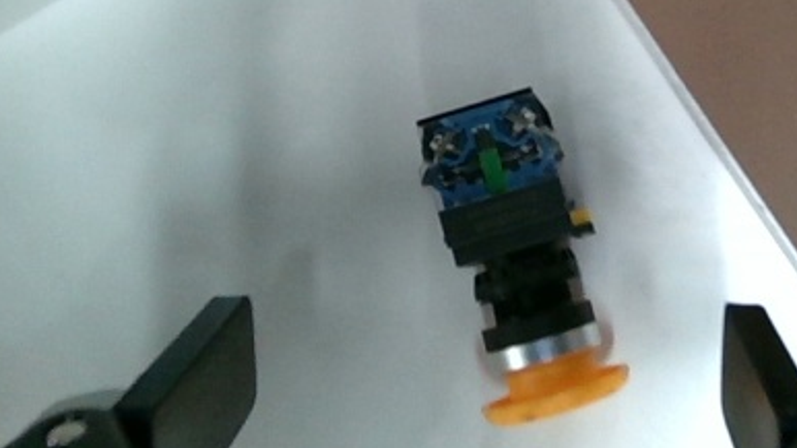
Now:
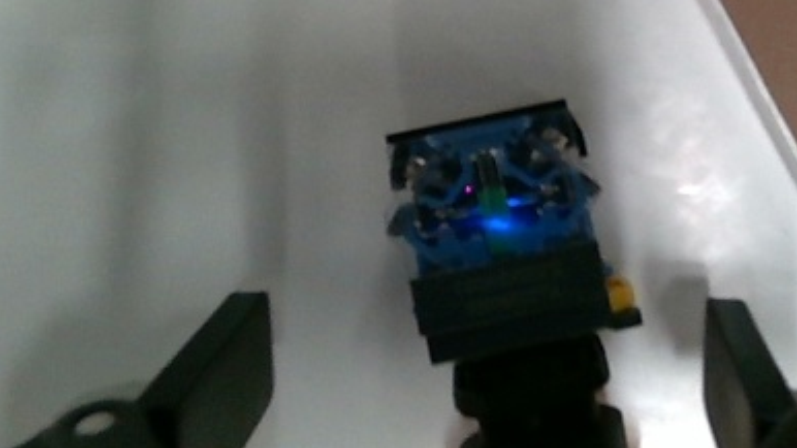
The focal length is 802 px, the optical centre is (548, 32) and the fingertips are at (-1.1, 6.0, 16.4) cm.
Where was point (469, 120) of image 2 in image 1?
[470, 106]
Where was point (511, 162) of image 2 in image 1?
[499, 131]
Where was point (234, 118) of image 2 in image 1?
[315, 124]
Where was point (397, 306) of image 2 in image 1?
[432, 229]
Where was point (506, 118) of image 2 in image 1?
[494, 103]
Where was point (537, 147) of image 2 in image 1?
[516, 120]
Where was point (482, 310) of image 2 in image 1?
[485, 227]
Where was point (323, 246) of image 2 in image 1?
[381, 197]
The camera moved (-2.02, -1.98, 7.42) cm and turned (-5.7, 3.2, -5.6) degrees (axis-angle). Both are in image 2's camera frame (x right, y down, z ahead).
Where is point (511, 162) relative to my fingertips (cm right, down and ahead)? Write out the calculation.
Match in image 1: (499, 131)
Lens distortion: small
Corrected for the turn = (499, 131) rotated by (5.7, -3.2, 5.6) degrees = (449, 44)
Parallax in y = 44 − 162 = -118 px
Pixels from centre = 44 − 32 = 12 px
Depth = (focal length × move down − pixels from centre × move ahead) ÷ parallax = (802 × (-1.98) − 12 × 7.42) ÷ (-118) = (-1587.96 − 89.04) ÷ (-118) = -1677 ÷ (-118) = 14.2 cm
Right of the camera = (x − centre x) × depth ÷ focal length = (511 − 548) × 14.2 ÷ 802 = -0.7 cm
Down from the camera = (y − centre y) × depth ÷ focal length = (162 − 32) × 14.2 ÷ 802 = 2.3 cm
Offset = (right, down, depth) − fingertips = (-0.7, 2.3, 14.2) − (-1.1, 6.0, 16.4) = (0.4, -3.7, -2.2) cm
Between the fingers? no
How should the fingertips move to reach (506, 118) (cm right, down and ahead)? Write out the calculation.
Match in image 1: (494, 103)
Lens distortion: small
Corrected for the turn = (494, 103) rotated by (5.7, -3.2, 5.6) degrees = (446, 15)
Parallax in y = 15 − 118 = -103 px
Pixels from centre = 15 − 32 = -17 px
Depth = (focal length × move down − pixels from centre × move ahead) ÷ parallax = (802 × (-1.98) − (-17) × 7.42) ÷ (-103) = (-1587.96 − (-126.14)) ÷ (-103) = -1461.82 ÷ (-103) = 14.2 cm
Right of the camera = (x − centre x) × depth ÷ focal length = (506 − 548) × 14.2 ÷ 802 = -0.7 cm
Down from the camera = (y − centre y) × depth ÷ focal length = (118 − 32) × 14.2 ÷ 802 = 1.5 cm
Offset = (right, down, depth) − fingertips = (-0.7, 1.5, 14.2) − (-1.1, 6.0, 16.4) = (0.4, -4.5, -2.2) cm
Between the fingers? no
